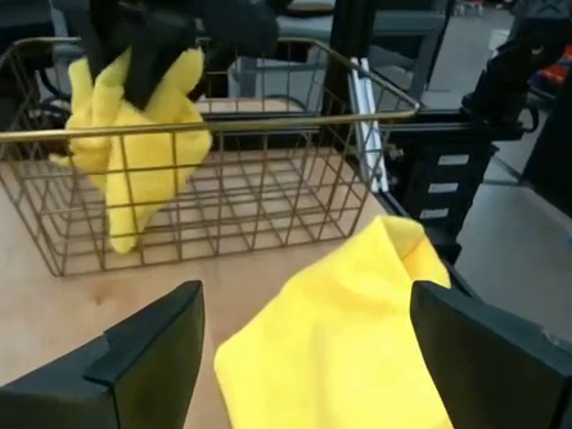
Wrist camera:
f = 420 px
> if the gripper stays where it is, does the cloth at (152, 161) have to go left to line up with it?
no
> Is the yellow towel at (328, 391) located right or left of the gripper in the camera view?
right
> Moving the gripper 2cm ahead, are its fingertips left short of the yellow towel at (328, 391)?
yes
